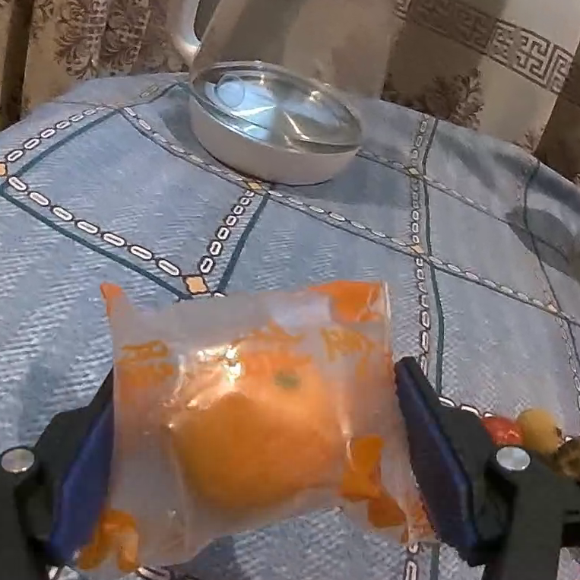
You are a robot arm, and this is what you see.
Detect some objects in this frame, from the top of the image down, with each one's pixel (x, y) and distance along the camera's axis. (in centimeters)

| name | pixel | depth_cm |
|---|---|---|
| red fruit | [504, 431] | 18.9 |
| orange fruit | [265, 441] | 8.4 |

